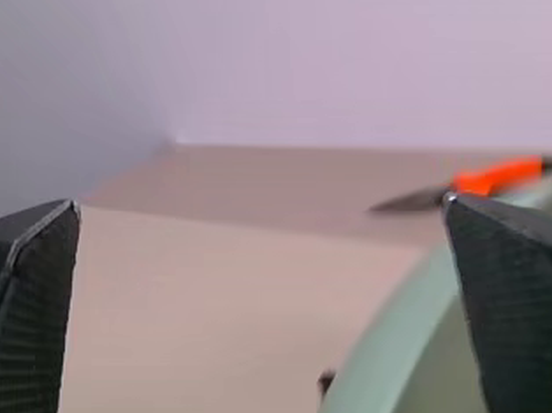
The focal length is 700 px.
- Please determine how far apart pixel [94, 2] and pixel [51, 376] are. Answer in centimeters.
- 83.1 centimeters
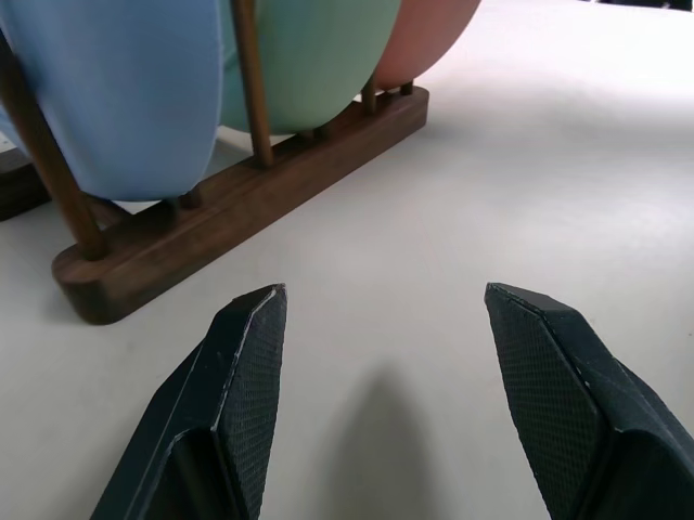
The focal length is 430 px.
- Please determine how far apart pixel [372, 192] and pixel [575, 387] are. Answer in centimeters.
- 13.9 centimeters
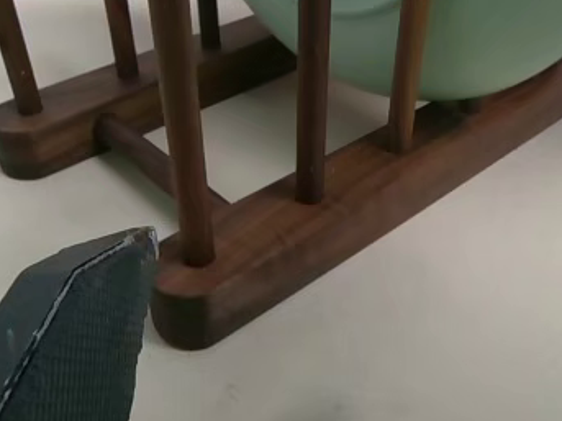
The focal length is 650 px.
- Please determine how far apart pixel [63, 276] and pixel [249, 217] are. Answer in centimeters.
- 10.0 centimeters
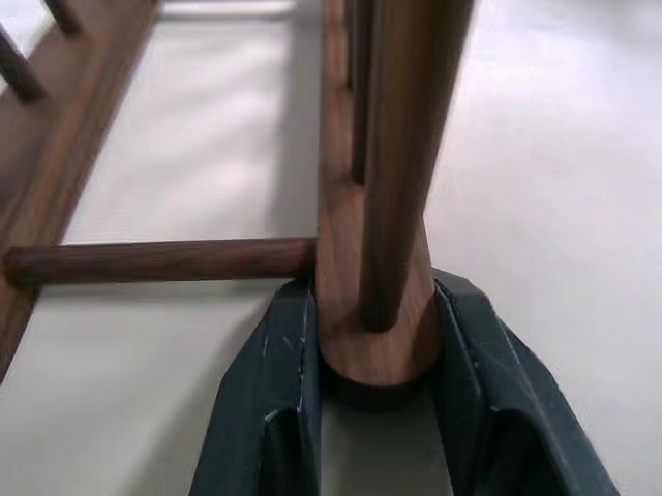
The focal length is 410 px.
- Please determine how far apart pixel [137, 156] and pixel [268, 314] are. Answer in centimeters.
- 8.9 centimeters
